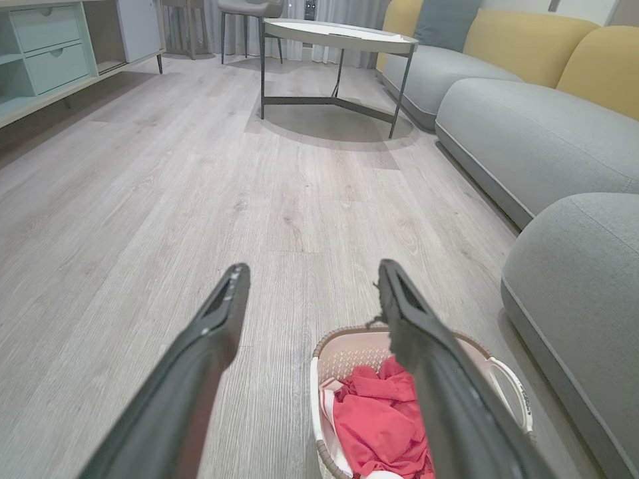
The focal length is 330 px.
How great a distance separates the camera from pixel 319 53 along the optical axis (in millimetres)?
3478

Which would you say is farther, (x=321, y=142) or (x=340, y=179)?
(x=321, y=142)

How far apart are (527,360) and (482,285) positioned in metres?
0.225

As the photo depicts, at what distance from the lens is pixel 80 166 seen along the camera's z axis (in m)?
1.183

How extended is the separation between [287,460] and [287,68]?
3.125 m

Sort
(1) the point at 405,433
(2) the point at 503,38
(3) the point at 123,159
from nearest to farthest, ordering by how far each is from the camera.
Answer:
(1) the point at 405,433 → (3) the point at 123,159 → (2) the point at 503,38

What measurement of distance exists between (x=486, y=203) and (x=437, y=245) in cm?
41.4

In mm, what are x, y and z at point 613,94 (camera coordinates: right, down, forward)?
(1313, -647, 1365)

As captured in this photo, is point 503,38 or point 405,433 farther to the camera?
point 503,38

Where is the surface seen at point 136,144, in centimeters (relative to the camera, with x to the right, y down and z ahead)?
(-78.0, -40.5, 136.0)

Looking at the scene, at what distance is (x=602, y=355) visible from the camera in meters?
0.487

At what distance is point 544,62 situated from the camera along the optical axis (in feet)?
5.627

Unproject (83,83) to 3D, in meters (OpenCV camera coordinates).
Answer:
(-1.072, -0.710, 1.422)

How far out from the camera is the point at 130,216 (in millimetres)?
977

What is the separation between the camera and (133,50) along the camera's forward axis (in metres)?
1.839

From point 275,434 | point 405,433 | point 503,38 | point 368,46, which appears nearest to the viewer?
point 405,433

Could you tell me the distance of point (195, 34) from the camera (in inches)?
118.87

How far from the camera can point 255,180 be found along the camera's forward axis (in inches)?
48.02

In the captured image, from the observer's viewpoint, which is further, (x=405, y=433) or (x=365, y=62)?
(x=365, y=62)

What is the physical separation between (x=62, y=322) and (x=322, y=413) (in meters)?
0.579

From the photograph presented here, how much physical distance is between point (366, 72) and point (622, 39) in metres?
2.151

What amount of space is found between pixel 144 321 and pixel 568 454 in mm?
843

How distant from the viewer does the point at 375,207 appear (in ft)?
3.768
